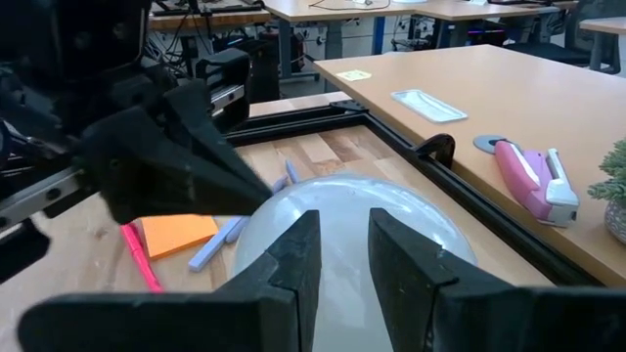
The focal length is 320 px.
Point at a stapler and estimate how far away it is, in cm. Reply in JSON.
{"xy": [531, 167], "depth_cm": 43.4}
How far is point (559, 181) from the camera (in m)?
0.398
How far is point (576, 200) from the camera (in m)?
0.362
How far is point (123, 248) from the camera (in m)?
0.351
